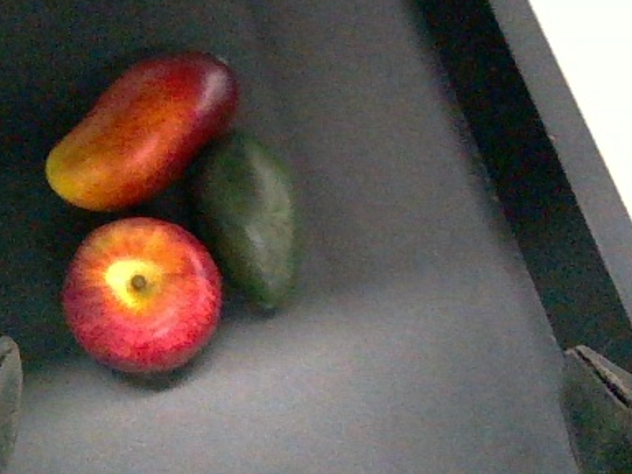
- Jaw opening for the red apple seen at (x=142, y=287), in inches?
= 2.8
